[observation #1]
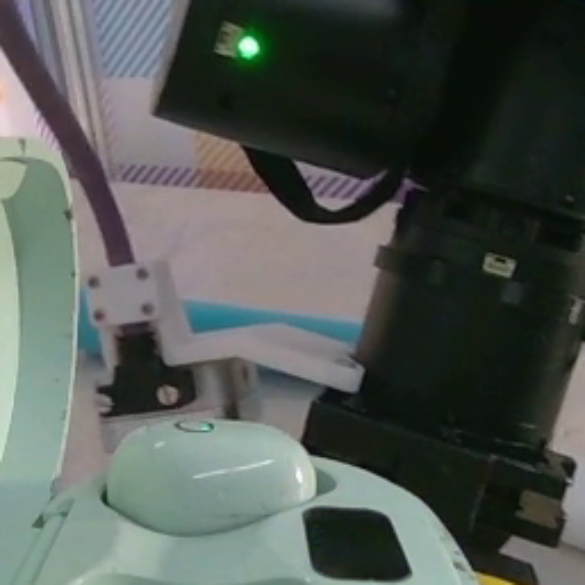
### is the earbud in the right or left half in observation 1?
left

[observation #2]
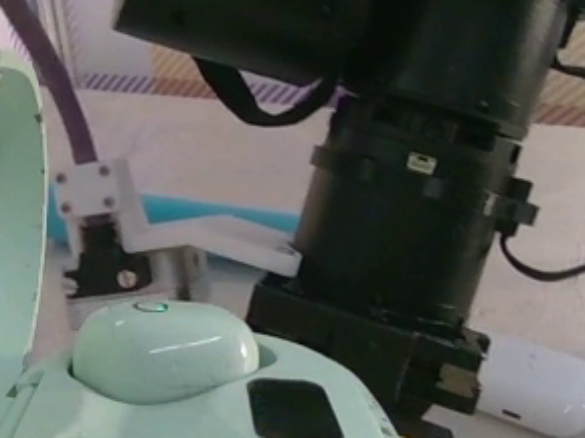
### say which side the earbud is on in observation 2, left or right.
left

